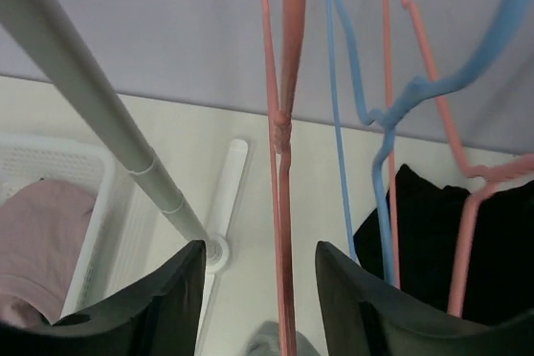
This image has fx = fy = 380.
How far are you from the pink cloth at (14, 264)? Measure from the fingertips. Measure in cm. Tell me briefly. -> The gap between the jaw tips and the pink cloth at (14, 264) is about 44.8 cm.
